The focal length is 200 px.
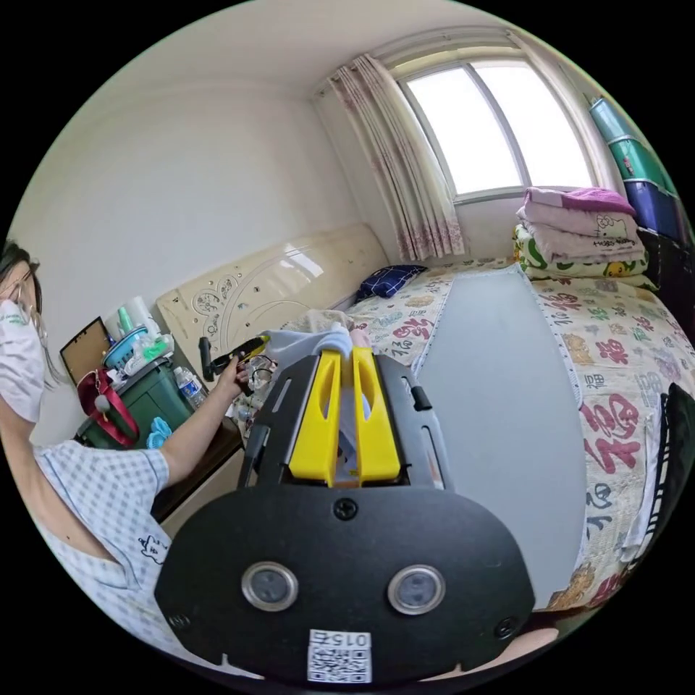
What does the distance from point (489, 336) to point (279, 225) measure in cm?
179.5

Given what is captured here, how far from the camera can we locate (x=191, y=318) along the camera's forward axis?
1.10 metres

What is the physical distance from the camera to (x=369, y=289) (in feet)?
6.09

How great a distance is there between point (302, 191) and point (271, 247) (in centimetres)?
79.4

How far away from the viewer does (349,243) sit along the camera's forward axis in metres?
2.08

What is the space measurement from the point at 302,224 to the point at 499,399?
203.8 cm

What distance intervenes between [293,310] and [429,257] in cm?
164.6

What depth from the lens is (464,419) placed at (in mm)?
475

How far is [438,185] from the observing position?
147.4 cm

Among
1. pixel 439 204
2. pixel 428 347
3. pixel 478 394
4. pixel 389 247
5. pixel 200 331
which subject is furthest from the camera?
pixel 389 247

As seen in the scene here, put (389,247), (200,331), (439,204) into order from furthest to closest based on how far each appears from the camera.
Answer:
(389,247) → (439,204) → (200,331)

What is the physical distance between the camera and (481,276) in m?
1.36

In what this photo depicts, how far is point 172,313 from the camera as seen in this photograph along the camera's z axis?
1.02m

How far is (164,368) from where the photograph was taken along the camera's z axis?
2.605 ft

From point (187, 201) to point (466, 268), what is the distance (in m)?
2.50

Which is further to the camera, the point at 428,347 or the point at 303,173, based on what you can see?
the point at 303,173

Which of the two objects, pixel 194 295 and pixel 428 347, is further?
pixel 194 295

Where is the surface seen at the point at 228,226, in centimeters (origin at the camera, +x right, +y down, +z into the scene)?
(-91.0, -97.8, 126.6)

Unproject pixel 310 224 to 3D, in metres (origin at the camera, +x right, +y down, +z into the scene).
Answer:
(-0.340, -1.281, 1.796)

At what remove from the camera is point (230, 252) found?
4.279ft

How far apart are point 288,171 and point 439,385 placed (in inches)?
90.68

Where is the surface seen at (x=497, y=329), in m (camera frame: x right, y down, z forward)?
(0.664, -0.102, 0.739)
